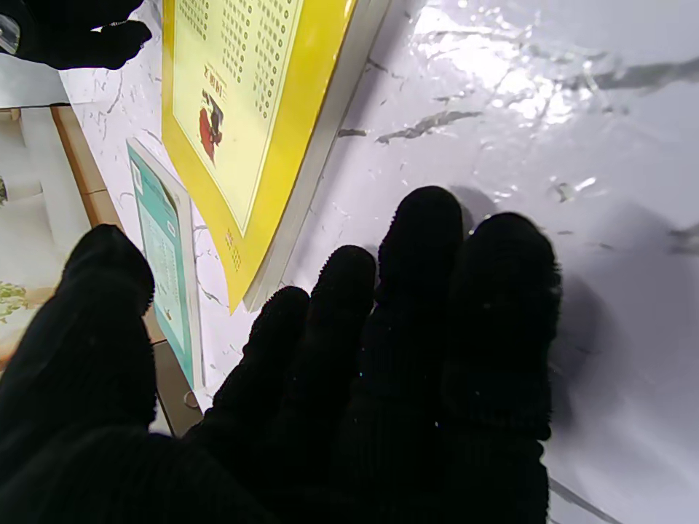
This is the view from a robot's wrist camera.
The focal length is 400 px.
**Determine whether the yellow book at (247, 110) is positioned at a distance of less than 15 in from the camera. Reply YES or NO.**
YES

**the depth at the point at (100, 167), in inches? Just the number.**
22

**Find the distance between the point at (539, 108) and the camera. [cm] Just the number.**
9

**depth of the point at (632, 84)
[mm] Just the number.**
73

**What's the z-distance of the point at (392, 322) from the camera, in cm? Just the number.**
9

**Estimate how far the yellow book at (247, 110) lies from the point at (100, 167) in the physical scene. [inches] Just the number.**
21

